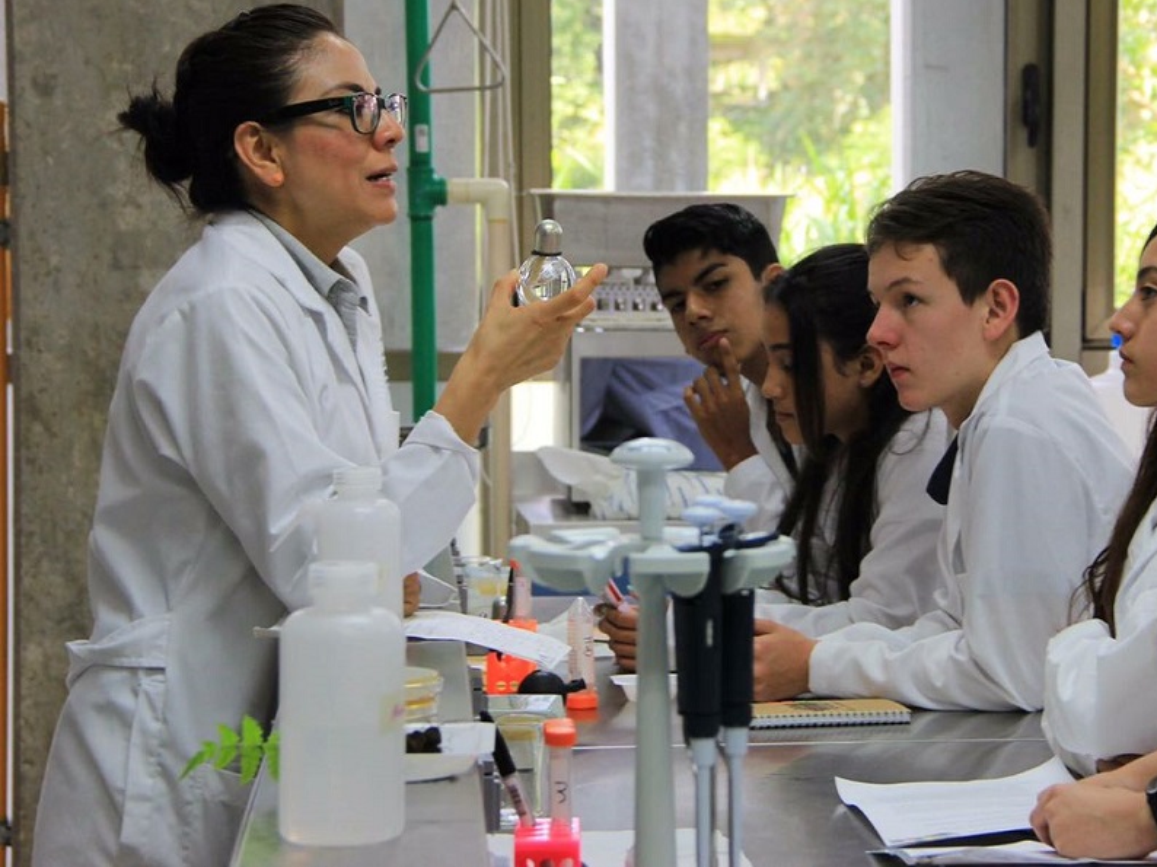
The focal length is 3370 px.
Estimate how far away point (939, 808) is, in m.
2.681
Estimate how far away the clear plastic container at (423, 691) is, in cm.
273.0
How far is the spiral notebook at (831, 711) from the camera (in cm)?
298.2
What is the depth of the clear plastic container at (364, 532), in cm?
249.9
